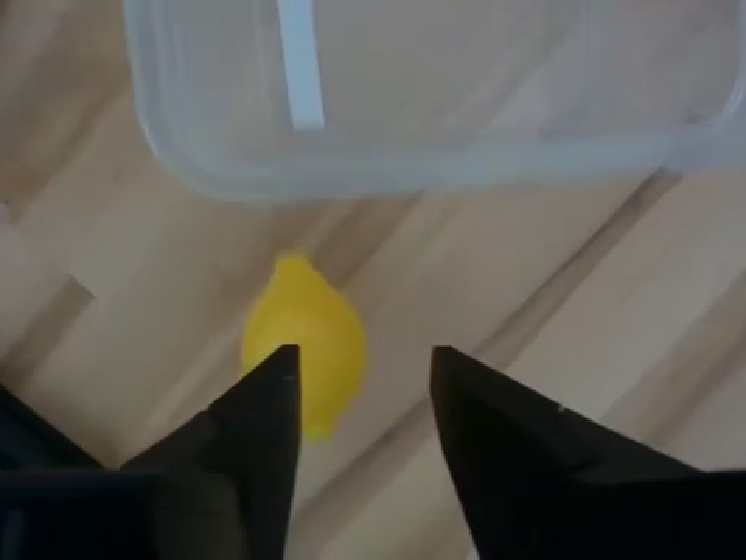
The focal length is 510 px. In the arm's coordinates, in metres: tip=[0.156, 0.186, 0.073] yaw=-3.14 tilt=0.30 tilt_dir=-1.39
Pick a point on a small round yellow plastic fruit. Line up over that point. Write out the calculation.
Small round yellow plastic fruit: pixel (303, 316)
Where the gripper would land: (362, 326)
Error right in the picture ~ -0.021 m
Error up in the picture ~ 0.004 m
Picture right, in the arm's axes = (cos(yaw), sin(yaw)) = (cos(-3.14), sin(-3.14)) = (-1.000, -0.002)
Picture up, in the arm's axes = (-sin(yaw), cos(yaw)) = (0.002, -1.000)
Move = error right * picture right + error up * picture up = -0.021 * (-1.000, -0.002) + 0.004 * (0.002, -1.000) = (0.021, -0.004) m
New position = tip + move = (0.156, 0.186) + (0.021, -0.004) = (0.177, 0.182) m
Length of the move = sqrt(0.021**2 + (-0.004)**2) = 0.021 m
Lined up already (within 0.02 m)? 0.021 >= 0.02, so no
